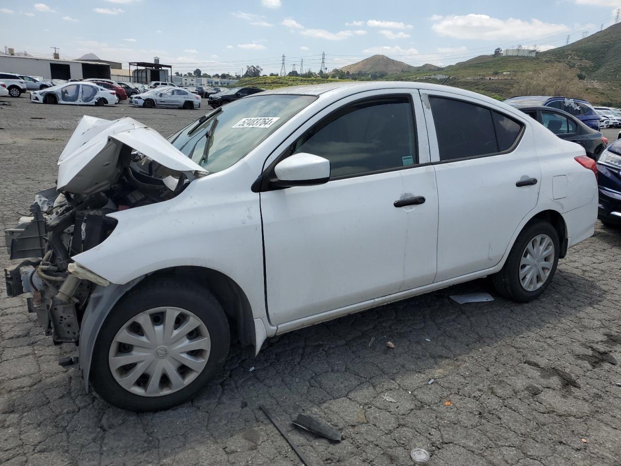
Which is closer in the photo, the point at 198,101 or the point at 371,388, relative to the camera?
the point at 371,388

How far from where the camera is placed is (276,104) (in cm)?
340

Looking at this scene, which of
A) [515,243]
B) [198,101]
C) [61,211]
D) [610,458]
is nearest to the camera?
[610,458]

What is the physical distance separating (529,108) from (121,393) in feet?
32.7

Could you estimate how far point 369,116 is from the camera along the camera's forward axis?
330cm

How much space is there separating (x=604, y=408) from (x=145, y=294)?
2.77m

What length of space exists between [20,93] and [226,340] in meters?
39.0

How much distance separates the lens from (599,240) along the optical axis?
658 cm

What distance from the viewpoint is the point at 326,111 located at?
309cm

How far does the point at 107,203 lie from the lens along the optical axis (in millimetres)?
2959

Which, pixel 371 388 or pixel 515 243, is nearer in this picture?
pixel 371 388

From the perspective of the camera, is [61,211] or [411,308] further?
[411,308]

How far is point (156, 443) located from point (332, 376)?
1.16 m

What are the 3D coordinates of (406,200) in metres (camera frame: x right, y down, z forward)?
(0.65, -0.22, 3.24)

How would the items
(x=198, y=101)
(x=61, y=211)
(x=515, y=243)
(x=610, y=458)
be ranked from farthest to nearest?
1. (x=198, y=101)
2. (x=515, y=243)
3. (x=61, y=211)
4. (x=610, y=458)

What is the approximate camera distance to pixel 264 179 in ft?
9.24

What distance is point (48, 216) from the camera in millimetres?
3115

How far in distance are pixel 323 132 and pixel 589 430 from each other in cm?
234

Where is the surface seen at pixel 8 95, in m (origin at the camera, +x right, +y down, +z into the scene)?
(-20.35, -9.27, 32.12)

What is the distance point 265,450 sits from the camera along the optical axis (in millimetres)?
2479

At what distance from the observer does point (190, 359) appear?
271cm

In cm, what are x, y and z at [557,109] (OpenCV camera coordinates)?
(546, -271, 1052)

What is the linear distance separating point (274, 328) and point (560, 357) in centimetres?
211
